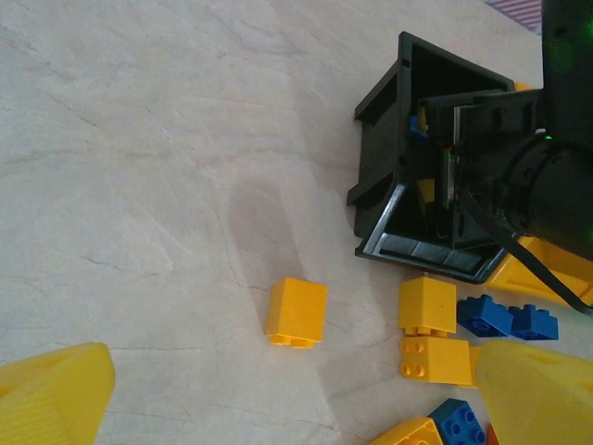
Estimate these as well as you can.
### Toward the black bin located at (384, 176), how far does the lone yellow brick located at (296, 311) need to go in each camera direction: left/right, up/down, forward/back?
62 mm to the right; 91 mm up; 17 mm forward.

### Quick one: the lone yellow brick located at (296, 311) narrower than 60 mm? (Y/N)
Y.

